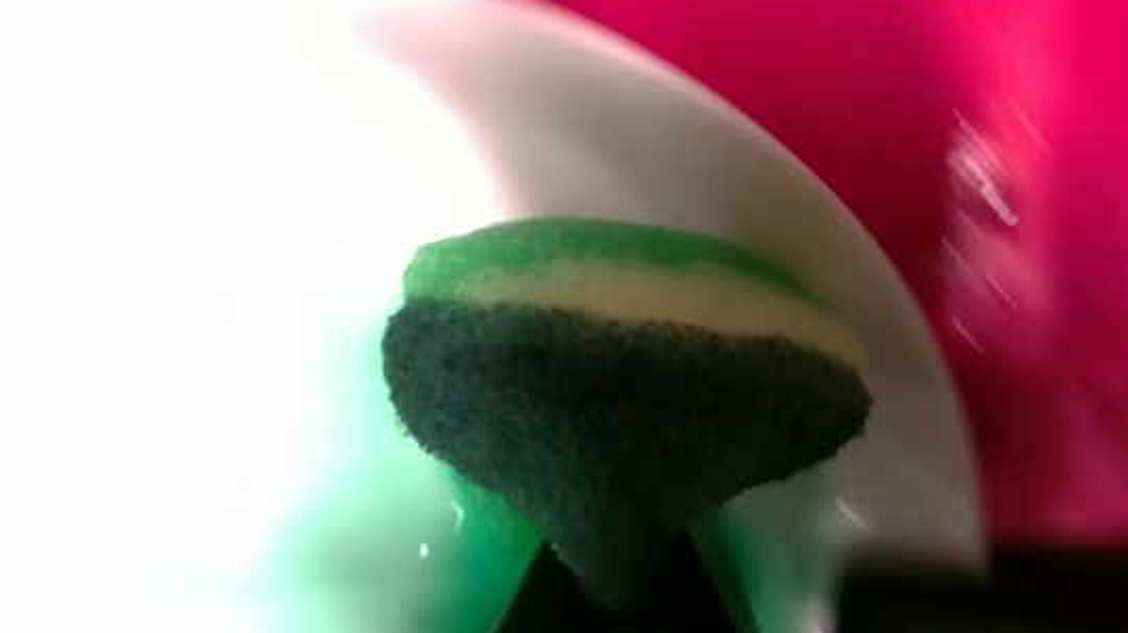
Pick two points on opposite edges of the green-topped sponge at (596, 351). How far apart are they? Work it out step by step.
Actual size ≈ 4.8 cm
Edge pixels: (465, 236), (749, 486)
Size in the image = √((749 - 465)² + (486 - 236)²) = 378 px
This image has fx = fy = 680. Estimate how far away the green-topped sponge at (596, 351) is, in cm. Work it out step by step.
Distance = focal length × actual size / size in the image = 680 × 4.8 / 378 = 8.6 cm
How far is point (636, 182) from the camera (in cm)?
9.4
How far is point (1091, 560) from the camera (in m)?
0.103
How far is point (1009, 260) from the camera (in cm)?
11.3
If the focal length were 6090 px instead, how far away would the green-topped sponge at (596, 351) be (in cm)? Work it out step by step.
Distance = focal length × actual size / size in the image = 6090 × 4.8 / 378 = 77.3 cm
